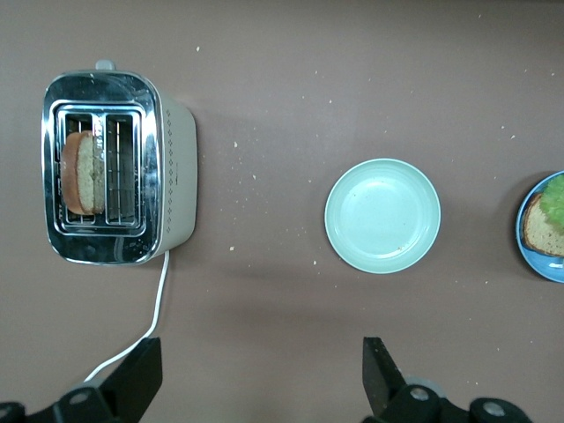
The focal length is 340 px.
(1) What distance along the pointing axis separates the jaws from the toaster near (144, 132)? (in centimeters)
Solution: To be level with the toaster near (144, 132), the gripper must still advance 27.2 centimeters.
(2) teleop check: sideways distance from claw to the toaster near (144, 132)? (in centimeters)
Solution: Measured left/right from the fingertips, the toaster near (144, 132) sits 16.5 centimeters left.
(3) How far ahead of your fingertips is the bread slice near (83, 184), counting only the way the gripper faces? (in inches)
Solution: Ignoring sideways offset, the bread slice near (83, 184) is ahead of the fingertips along the gripper's pointing direction by 9.7 inches.
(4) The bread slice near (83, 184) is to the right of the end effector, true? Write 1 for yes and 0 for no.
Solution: 0
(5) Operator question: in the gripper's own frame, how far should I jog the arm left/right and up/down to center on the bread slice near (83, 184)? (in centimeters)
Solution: The sideways and vertical offset from the gripper's axis to the bread slice near (83, 184) is 23.0 centimeters left and 7.7 centimeters up.
